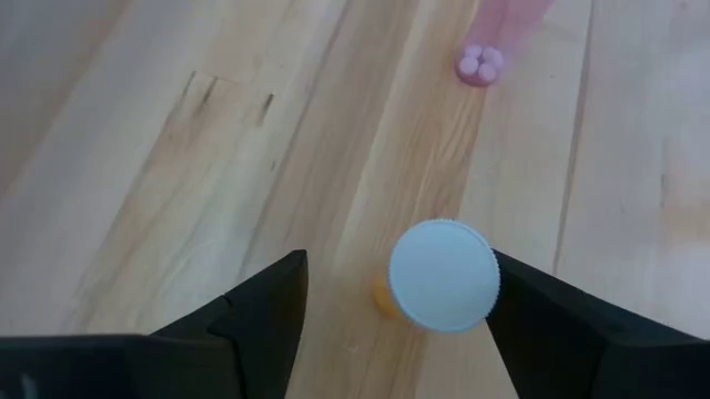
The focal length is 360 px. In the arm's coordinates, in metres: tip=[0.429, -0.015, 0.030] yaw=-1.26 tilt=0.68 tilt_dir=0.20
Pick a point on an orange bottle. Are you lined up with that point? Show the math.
Orange bottle: pixel (442, 276)
Going straight down, the gripper lands at: (391, 265)
Offset right in the image ≈ 0.006 m
Offset up in the image ≈ -0.007 m
Image right, in the arm's axes = (cos(yaw), sin(yaw)) = (cos(-1.26), sin(-1.26)) = (0.306, -0.952)
Image up, in the arm's axes = (-sin(yaw), cos(yaw)) = (0.952, 0.306)
Move = offset right × image right + offset up × image up = 0.006 × (0.306, -0.952) + (-0.007) × (0.952, 0.306) = (-0.005, -0.008) m
Goal = tip + move = (0.429, -0.015) + (-0.005, -0.008) = (0.424, -0.023) m
Distance to move = √((-0.005)² + (-0.008)²) = 0.009 m
Lined up (within 0.02 m)? 0.009 < 0.02, so yes
